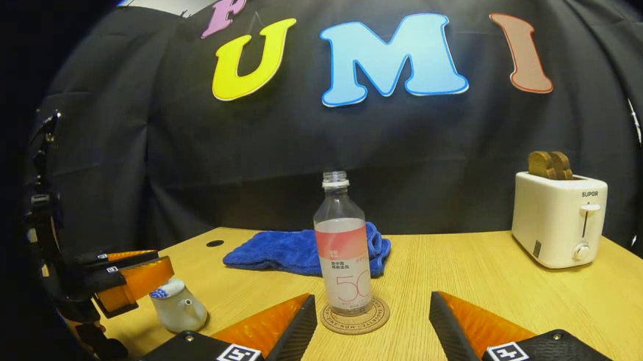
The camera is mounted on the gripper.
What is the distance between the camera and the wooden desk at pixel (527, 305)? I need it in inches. 6.4 inches
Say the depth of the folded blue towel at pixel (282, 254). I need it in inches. 17.0 inches
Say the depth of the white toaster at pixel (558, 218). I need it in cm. 19.6 centimeters
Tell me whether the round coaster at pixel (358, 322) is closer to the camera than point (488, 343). no
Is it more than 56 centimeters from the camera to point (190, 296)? no
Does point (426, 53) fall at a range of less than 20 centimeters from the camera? no
